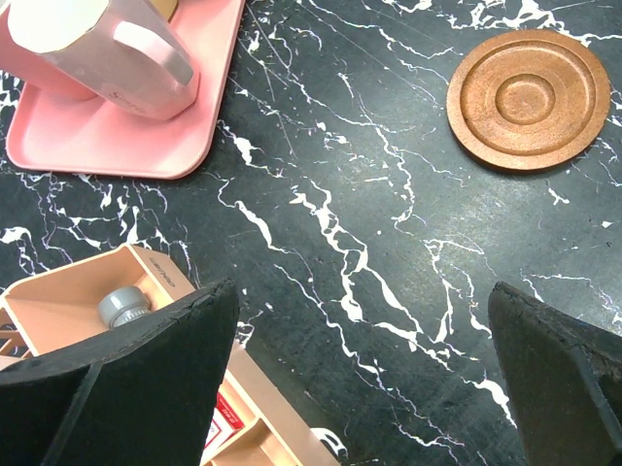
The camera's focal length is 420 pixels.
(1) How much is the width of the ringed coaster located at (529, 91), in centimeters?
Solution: 10.8
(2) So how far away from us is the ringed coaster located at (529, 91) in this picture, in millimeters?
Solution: 297
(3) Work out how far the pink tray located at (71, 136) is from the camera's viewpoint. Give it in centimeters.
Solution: 39.2
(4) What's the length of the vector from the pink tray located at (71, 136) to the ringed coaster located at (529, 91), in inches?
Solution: 16.0
